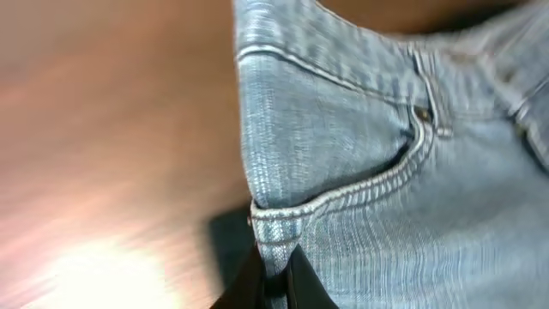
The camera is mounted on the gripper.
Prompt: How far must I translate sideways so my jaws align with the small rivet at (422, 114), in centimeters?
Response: right: 15.3 cm

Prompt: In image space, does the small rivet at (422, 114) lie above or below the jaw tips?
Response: above

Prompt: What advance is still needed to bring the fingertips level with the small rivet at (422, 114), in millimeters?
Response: 203 mm

